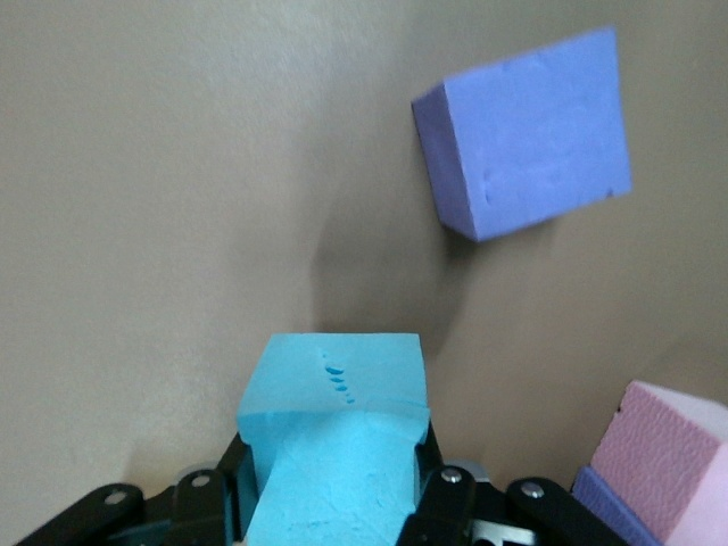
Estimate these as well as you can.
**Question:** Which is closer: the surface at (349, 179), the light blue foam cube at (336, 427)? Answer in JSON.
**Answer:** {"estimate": "light blue foam cube at (336, 427)"}

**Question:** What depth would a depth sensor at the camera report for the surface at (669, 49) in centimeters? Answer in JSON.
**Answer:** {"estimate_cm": 21.0}

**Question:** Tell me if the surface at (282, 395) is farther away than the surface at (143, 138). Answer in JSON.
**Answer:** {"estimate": false}

